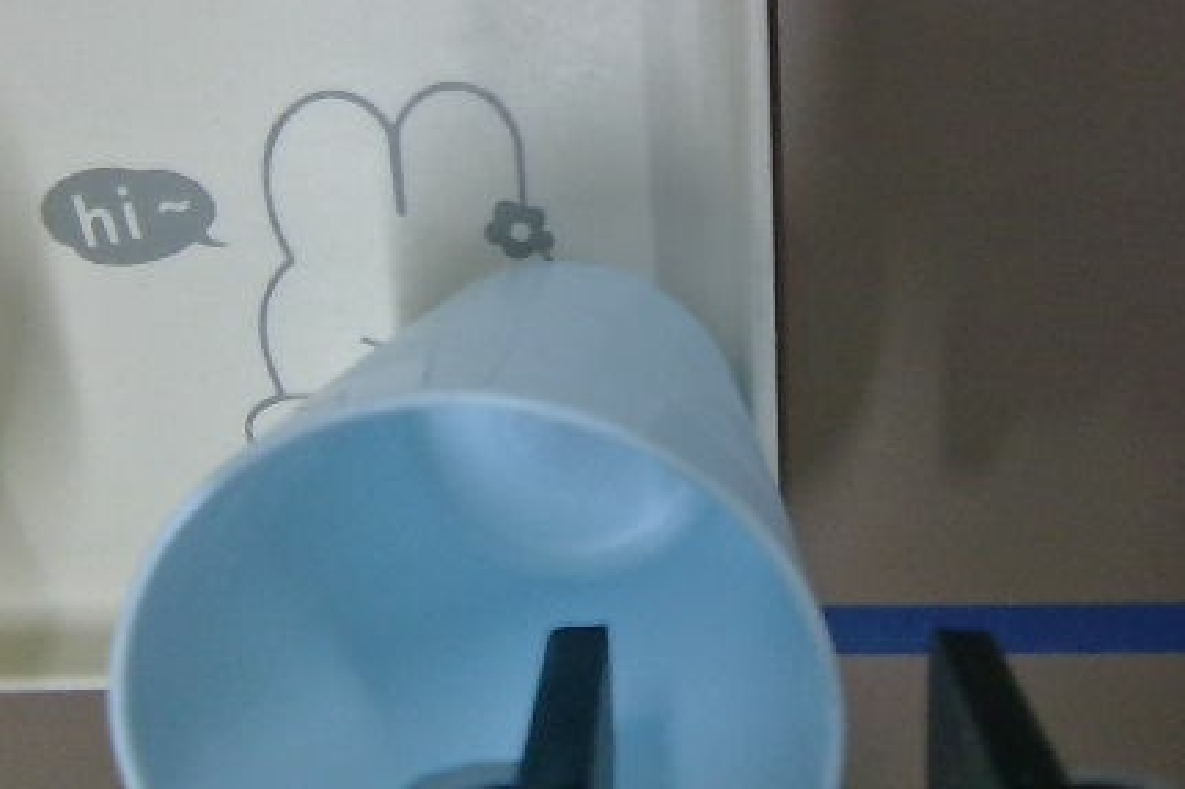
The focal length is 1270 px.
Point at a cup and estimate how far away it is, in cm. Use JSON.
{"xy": [537, 460], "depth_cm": 21.2}
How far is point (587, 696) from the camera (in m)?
0.138
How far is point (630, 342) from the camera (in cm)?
16.6
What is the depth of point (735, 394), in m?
0.191
